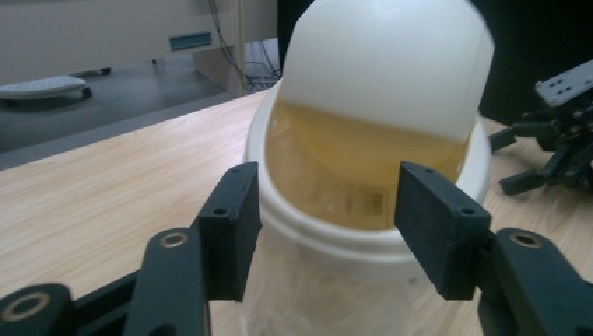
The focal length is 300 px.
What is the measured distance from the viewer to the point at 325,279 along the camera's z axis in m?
0.138

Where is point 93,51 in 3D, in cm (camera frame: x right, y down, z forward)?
(-84.1, -48.3, 124.3)

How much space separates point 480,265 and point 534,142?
0.533m

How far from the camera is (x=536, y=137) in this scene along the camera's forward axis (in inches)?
16.03

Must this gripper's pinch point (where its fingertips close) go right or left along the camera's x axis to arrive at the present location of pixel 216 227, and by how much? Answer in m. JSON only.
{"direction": "left", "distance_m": 0.028}

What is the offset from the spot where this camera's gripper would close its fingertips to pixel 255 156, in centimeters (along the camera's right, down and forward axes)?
(-3.0, -1.3, 3.7)

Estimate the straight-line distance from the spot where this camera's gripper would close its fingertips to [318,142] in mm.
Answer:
70

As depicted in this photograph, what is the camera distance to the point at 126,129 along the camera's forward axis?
149.2cm

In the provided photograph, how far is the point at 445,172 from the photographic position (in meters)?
0.147

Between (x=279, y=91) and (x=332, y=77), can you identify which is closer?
(x=332, y=77)

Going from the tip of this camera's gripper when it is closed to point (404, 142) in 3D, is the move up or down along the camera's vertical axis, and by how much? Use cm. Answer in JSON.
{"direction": "up", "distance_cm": 2.0}

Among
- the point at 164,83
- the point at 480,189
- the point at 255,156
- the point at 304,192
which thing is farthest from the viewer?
the point at 164,83

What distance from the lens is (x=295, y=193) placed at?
22.5 cm

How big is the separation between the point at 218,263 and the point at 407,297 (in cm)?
10.5

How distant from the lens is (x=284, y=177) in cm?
21.7

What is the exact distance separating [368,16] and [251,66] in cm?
189.1

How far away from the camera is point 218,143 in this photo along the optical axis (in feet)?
1.385

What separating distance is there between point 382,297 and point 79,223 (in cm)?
30.0

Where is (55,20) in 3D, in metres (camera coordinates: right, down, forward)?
(-0.900, -0.551, 1.123)

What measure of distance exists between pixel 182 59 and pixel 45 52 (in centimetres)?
117.8

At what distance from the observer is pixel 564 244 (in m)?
0.318

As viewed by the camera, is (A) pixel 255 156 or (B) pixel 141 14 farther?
(B) pixel 141 14

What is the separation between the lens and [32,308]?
0.165ft

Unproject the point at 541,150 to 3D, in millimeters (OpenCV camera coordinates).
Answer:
(376, -27, 461)

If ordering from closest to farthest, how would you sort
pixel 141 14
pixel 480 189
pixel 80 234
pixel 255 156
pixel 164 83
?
1. pixel 480 189
2. pixel 255 156
3. pixel 80 234
4. pixel 141 14
5. pixel 164 83

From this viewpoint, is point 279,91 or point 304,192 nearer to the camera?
point 279,91

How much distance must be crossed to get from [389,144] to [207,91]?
1.896 m
